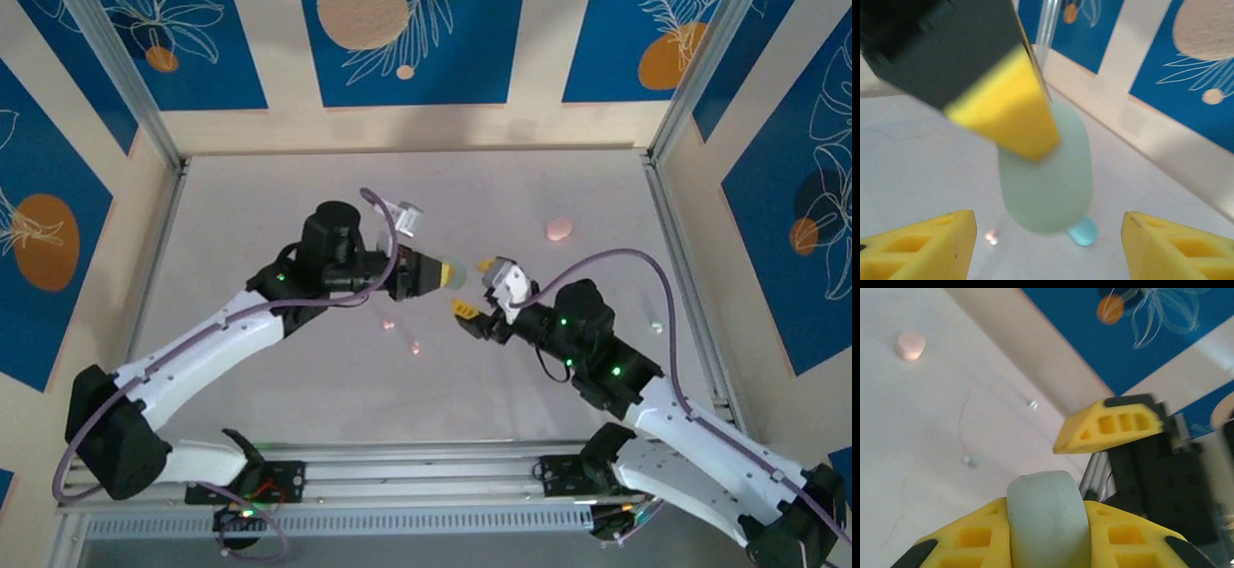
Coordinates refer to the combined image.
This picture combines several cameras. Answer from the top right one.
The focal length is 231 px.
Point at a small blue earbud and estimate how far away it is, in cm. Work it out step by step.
Position in the image: (1083, 232)
Edge pixels: (1074, 240), (1095, 225)
Size in pixels = √((1095 - 1074)² + (240 - 225)²) = 26 px
Real size ≈ 4.3 cm
Distance = focal length · real size / size in pixels = 231 · 4.3 / 26 = 38.2 cm
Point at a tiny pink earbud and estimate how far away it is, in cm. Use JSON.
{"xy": [991, 236], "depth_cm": 35.5}
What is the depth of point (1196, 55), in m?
0.513
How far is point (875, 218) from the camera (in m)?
0.345
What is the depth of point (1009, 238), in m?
0.367
